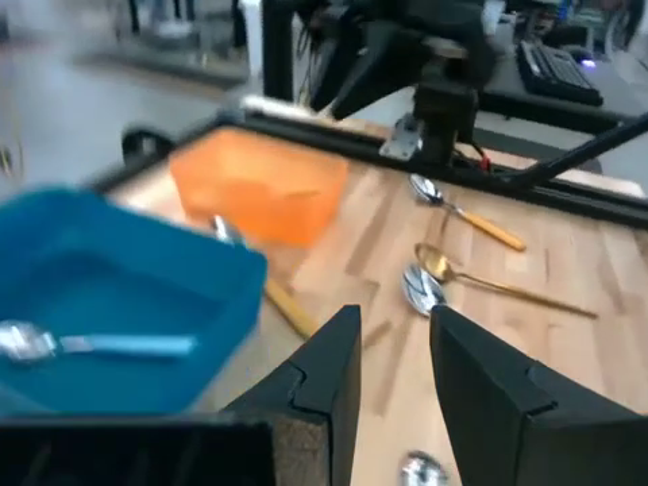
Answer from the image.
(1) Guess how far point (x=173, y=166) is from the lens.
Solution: 20.3 in.
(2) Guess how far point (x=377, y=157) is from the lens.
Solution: 27.4 in.
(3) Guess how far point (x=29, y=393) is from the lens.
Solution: 13.2 in.
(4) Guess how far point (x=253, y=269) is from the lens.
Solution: 15.3 in.
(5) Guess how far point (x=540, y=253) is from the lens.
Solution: 21.1 in.
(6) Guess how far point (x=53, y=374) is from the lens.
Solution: 13.8 in.
